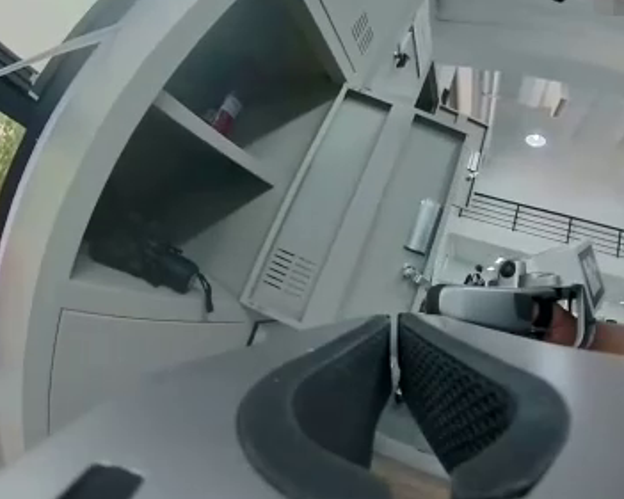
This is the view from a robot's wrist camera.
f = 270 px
Of point (395, 224) and point (413, 377), which has the smaller depth?
Answer:
point (413, 377)
Of point (511, 343) and point (434, 244), which has the smaller depth?
Answer:
point (511, 343)
Of point (402, 84) and point (557, 93), which has the smaller depth?
Answer:
point (402, 84)
Need depth of point (525, 98) from the camera. In mm, please. Number only.
Answer:
3390
how far apart point (402, 84) and point (395, 224)
In mm, please. Number only.
Answer:
449
